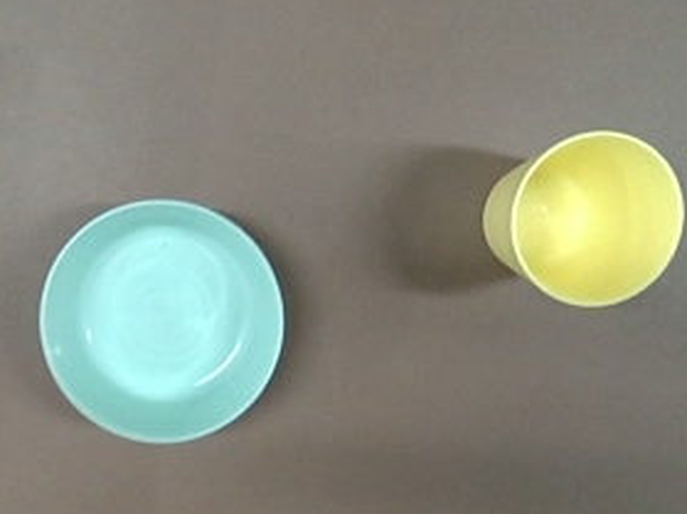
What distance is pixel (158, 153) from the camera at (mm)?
502
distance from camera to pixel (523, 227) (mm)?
528
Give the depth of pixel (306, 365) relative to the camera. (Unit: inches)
20.4
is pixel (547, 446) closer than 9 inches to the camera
no
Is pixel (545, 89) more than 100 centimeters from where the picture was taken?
no
